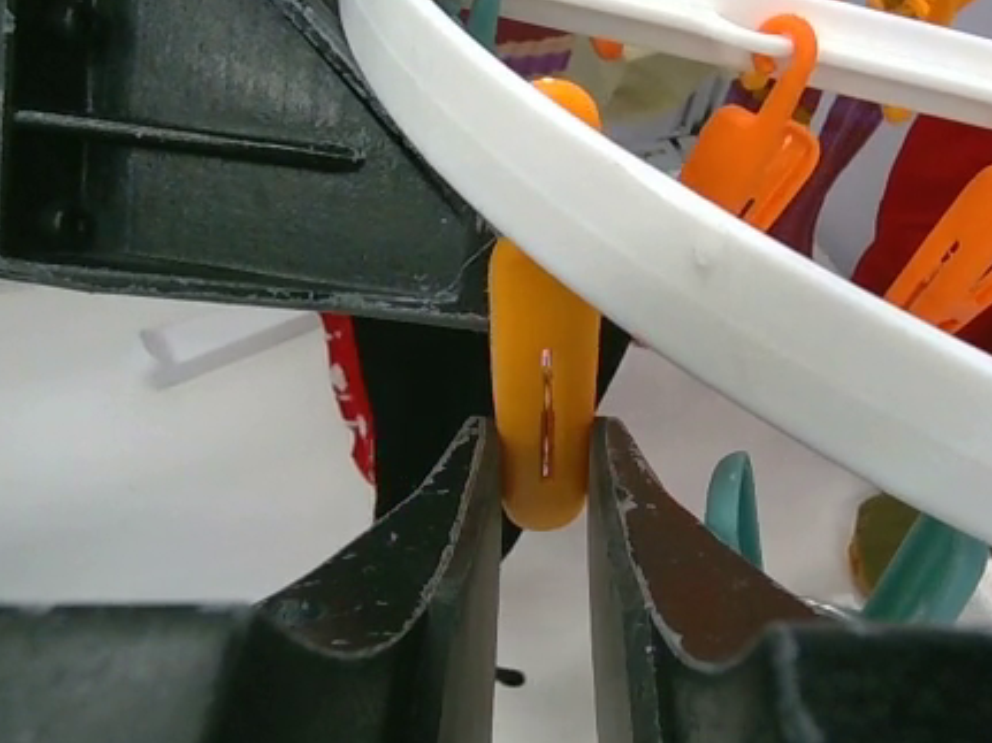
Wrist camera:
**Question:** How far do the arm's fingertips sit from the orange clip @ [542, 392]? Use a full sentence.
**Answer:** The gap from the gripper tips to the orange clip @ [542, 392] is around 2.3 cm.

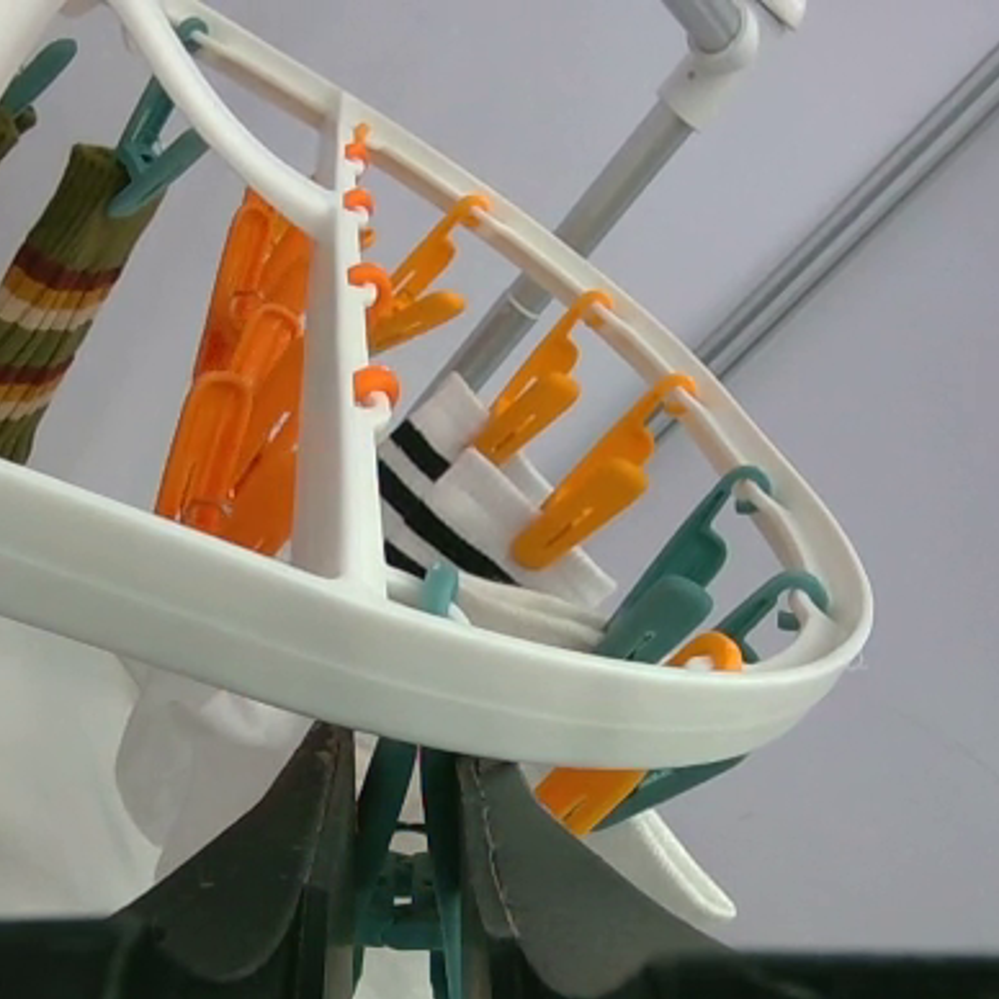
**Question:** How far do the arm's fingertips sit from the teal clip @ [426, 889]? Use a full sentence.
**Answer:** The gap from the gripper tips to the teal clip @ [426, 889] is around 2.2 cm.

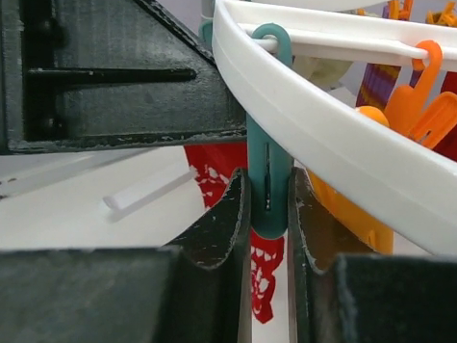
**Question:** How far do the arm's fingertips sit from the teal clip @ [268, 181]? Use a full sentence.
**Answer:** The gap from the gripper tips to the teal clip @ [268, 181] is around 2.1 cm.

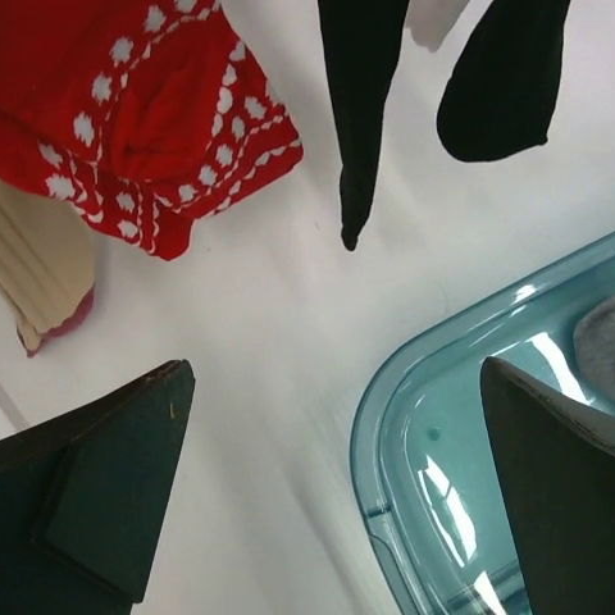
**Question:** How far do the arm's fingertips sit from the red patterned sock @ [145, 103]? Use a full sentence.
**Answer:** The gap from the gripper tips to the red patterned sock @ [145, 103] is around 12.6 cm.

